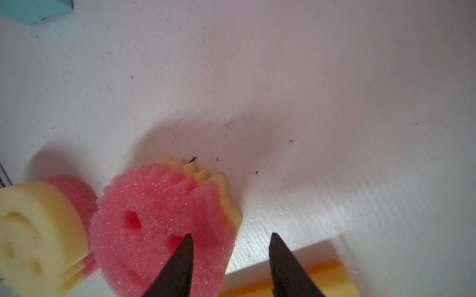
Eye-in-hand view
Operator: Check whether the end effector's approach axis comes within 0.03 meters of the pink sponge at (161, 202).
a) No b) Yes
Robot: a
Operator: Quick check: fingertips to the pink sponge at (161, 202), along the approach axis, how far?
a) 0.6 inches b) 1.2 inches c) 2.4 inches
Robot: a
